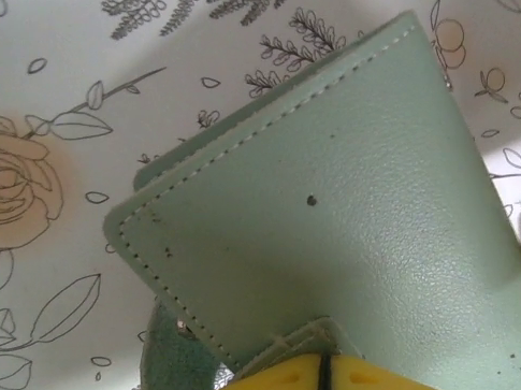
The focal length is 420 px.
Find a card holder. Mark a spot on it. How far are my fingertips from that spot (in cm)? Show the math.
Where the fingertips would meet: at (324, 375), depth: about 9.4 cm
Card holder: at (335, 213), depth: about 8.2 cm
Ahead = object depth - fingertip depth = 8.2 - 9.4 = -1.2 cm
Right of the fingertips: about 0.2 cm
Down from the fingertips: about -3.6 cm
Distance = sqrt(ahead^2 + right^2 + down^2) = sqrt((-1.2)^2 + 0.2^2 + (-3.6)^2) = 3.8 cm
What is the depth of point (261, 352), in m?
0.09
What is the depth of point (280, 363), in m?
0.08
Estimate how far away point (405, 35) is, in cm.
7.7
